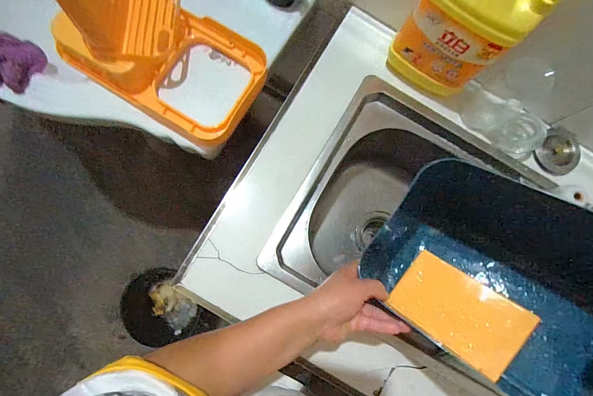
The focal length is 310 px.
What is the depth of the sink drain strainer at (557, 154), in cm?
56.9
